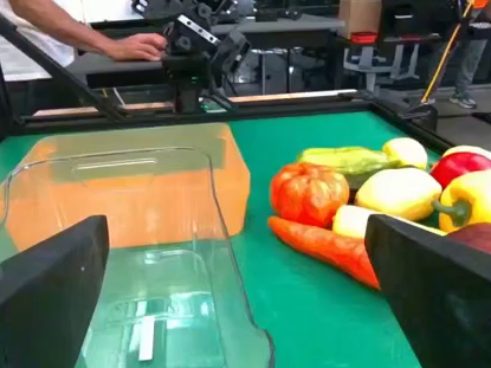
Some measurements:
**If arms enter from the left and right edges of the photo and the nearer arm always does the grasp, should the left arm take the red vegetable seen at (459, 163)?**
No.

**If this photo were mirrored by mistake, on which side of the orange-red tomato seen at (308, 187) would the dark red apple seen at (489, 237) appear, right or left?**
Left.

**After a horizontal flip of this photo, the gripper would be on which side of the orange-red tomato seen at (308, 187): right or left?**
Right.

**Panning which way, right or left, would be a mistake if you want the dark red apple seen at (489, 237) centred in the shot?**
Left.

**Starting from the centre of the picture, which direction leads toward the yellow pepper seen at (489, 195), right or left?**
Right.

